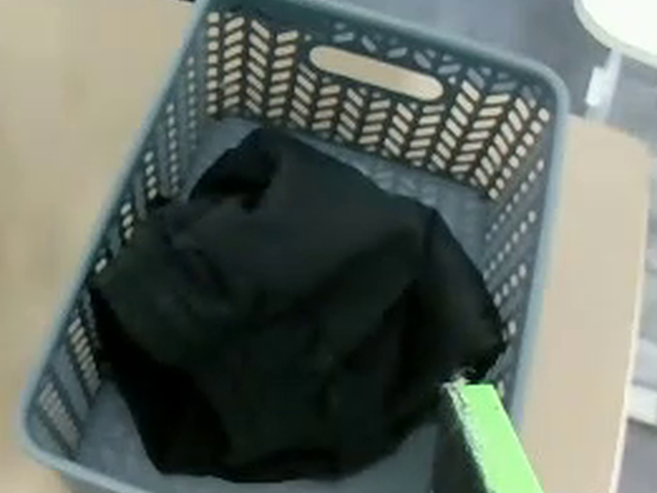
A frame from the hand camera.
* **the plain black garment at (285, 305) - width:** 19.7 cm
